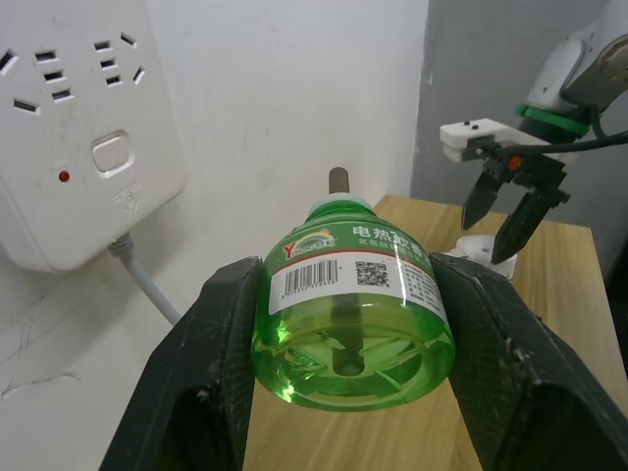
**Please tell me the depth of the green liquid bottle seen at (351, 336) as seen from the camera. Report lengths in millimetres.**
73

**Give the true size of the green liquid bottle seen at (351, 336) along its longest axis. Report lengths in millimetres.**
57

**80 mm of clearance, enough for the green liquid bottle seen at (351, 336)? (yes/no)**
yes

